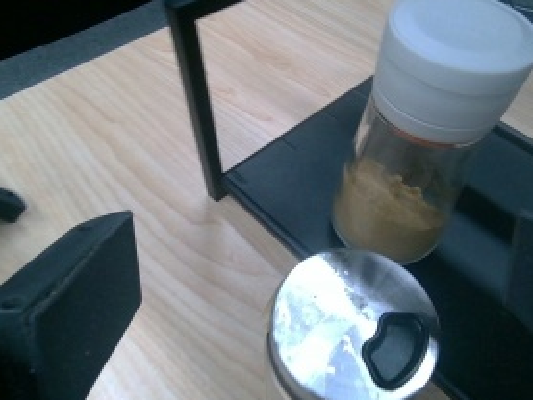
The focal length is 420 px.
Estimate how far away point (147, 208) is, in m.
0.284
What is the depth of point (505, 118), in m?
0.350
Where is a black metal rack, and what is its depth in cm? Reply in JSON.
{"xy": [193, 83], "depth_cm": 21.1}
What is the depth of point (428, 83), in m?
0.148
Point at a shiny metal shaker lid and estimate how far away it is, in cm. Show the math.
Position in the image: (353, 337)
Opposite edges: (268, 337), (437, 337)
Span in pixels = 437 − 268 = 169 px
Physical span ≈ 5.2 cm
Depth = focal length × physical span ÷ span in pixels = 420 × 5.2 ÷ 169 = 12.9 cm
